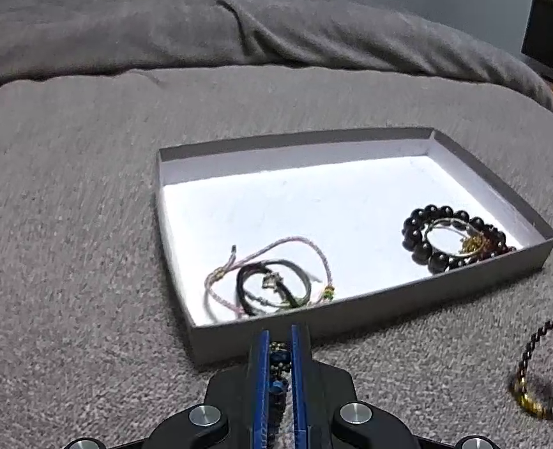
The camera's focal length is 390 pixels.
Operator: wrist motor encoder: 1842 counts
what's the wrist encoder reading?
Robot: The wrist motor encoder reads 1842 counts.
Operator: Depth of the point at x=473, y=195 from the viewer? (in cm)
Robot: 35.7 cm.
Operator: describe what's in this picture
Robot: A gripper with blue-edged fingers is in front of a shallow grey box with a white inside, which holds several bracelets and sits on grey fabric, with another beaded bracelet lying outside it on the right.
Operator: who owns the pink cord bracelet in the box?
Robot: I can't tell who owns it from a photo.
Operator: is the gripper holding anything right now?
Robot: Yes, it looks like small dark and bluish beads are held between its blue-edged fingers.
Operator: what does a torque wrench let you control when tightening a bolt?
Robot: How much torque is applied
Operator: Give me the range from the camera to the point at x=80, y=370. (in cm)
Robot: 18.7 cm.
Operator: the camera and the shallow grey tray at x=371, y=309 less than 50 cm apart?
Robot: Yes.
